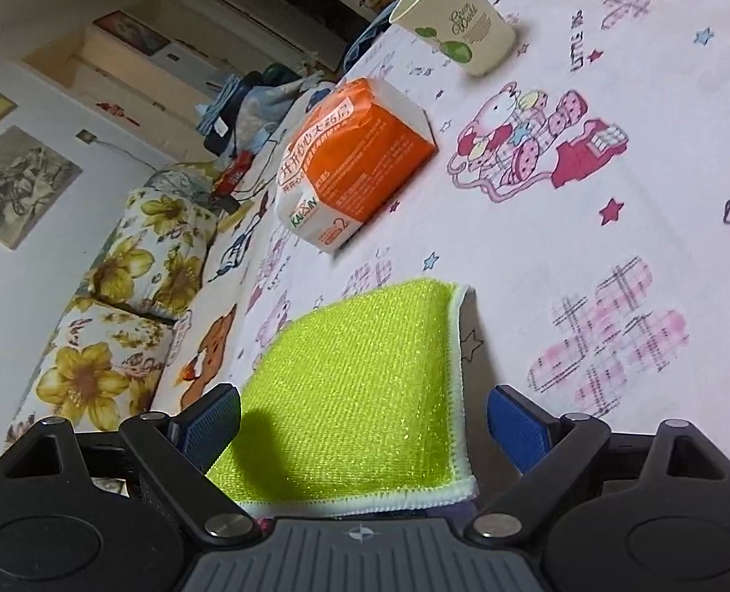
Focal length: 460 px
In camera coordinates, the spot at pixel (118, 137) has a depth of 1.89 m.
By my estimate, the spot at pixel (72, 259) is 1.42 m from the camera.
The vector from the spot at pixel (481, 37) to the spot at pixel (72, 259) has a length of 1.60 m.
When the spot at pixel (481, 37) and the spot at pixel (151, 344) are compared by distance to the camera, the closer is the spot at pixel (481, 37).
The additional distance from the camera to the spot at pixel (200, 89), beyond the spot at pixel (206, 139), is 0.78 m.
